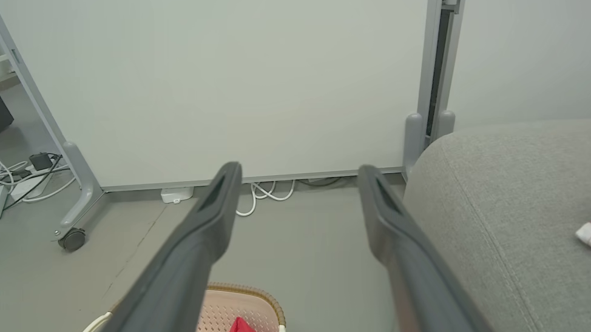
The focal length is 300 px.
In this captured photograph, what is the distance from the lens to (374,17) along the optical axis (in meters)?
0.613

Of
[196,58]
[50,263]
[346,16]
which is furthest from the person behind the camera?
[50,263]

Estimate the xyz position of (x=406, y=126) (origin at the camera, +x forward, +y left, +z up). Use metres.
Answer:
(0.755, -0.286, 0.101)

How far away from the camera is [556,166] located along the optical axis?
1.064 feet

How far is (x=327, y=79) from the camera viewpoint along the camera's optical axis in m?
0.695

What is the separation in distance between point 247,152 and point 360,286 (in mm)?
444

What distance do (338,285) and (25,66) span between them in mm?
918

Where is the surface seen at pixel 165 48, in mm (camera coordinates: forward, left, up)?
(673, 300, 269)

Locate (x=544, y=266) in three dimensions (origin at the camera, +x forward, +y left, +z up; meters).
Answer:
(0.242, -0.211, -0.086)

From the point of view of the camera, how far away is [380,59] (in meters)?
0.661

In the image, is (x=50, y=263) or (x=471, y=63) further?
(x=50, y=263)

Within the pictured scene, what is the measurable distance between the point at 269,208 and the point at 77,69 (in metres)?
0.599

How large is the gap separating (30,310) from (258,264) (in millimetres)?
535

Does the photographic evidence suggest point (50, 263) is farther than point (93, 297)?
Yes

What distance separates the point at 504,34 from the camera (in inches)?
24.02

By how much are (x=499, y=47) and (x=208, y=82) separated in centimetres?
67.2

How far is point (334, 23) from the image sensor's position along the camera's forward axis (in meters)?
0.624

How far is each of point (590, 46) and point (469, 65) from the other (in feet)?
0.853

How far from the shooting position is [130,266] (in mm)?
747

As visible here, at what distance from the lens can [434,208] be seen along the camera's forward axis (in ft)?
1.270

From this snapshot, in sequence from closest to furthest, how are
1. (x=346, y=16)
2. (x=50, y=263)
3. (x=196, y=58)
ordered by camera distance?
(x=346, y=16)
(x=196, y=58)
(x=50, y=263)

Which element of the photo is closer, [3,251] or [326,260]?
[326,260]

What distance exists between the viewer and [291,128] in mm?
774
